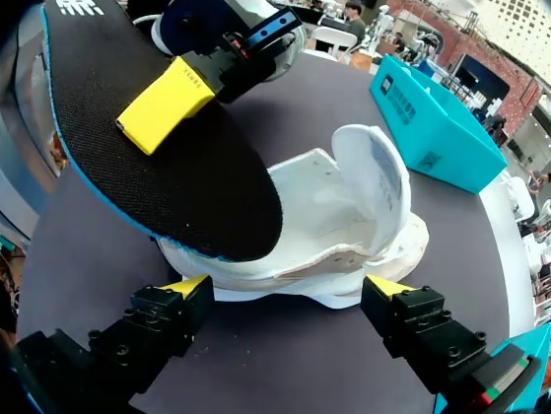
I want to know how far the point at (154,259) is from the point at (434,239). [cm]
40.1 cm.
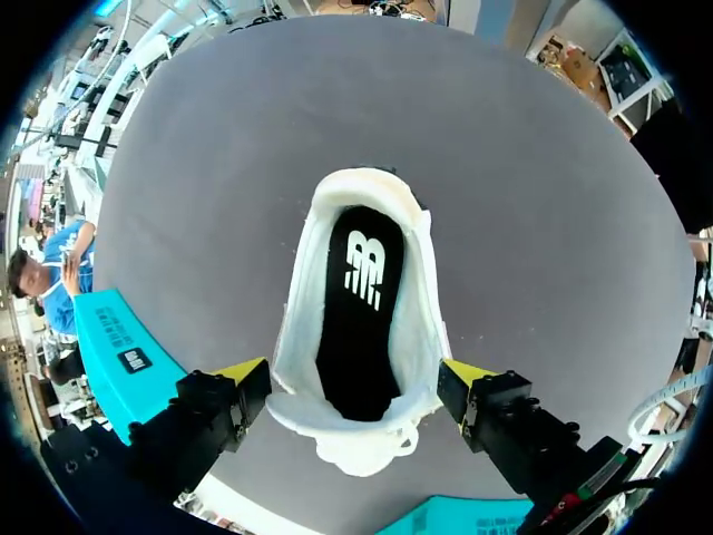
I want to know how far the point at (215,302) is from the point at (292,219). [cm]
15.1 cm.
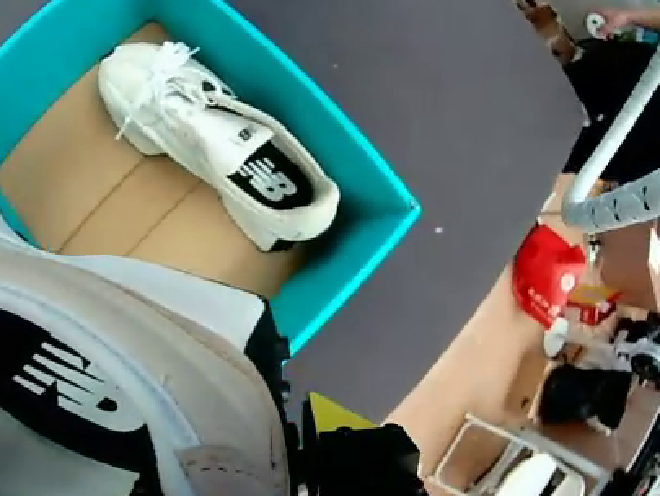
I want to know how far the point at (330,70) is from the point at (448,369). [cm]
134.5 cm.
